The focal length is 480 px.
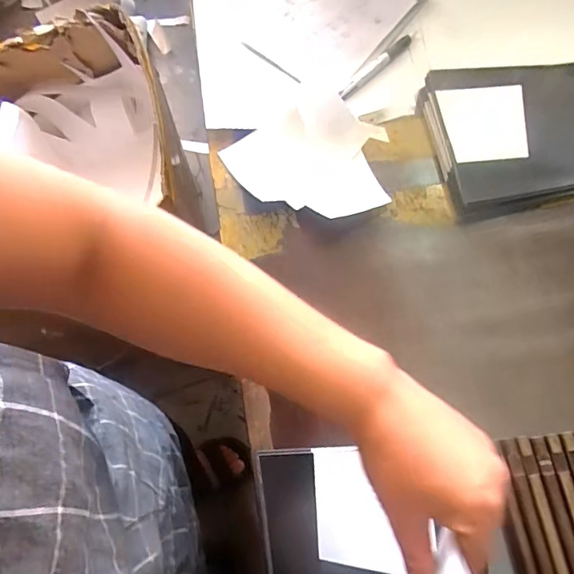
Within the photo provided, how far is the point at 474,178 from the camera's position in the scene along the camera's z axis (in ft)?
1.638

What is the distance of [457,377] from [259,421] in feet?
0.624

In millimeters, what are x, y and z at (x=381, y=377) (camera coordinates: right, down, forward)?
(55, 53, 278)

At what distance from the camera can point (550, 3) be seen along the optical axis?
0.590 m

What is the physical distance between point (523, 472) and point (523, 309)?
0.152 meters

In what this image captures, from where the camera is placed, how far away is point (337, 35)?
57.9cm

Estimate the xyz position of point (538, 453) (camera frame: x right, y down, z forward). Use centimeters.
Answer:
(21.8, 14.4, 41.3)

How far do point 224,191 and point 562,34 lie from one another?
1.542 ft

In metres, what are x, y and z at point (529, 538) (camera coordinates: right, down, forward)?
(0.203, 0.210, 0.397)

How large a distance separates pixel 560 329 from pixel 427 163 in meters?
0.217

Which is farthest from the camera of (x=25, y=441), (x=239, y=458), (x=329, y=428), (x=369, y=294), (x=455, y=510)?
(x=239, y=458)

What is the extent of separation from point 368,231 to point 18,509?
39.4 centimetres

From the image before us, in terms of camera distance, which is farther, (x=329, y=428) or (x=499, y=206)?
(x=499, y=206)

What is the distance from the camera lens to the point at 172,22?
1965 mm

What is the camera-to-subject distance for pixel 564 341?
45.9cm

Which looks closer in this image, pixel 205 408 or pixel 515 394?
pixel 515 394

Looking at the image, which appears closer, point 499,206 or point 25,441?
point 25,441

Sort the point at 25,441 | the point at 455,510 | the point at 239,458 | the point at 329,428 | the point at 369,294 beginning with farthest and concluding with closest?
the point at 239,458 → the point at 369,294 → the point at 329,428 → the point at 455,510 → the point at 25,441

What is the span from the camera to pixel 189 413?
1.292 m

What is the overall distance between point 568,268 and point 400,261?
0.169 metres

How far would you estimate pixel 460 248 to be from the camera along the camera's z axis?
48.4 cm

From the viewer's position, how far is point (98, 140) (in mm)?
1243

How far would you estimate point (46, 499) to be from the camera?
0.623 feet
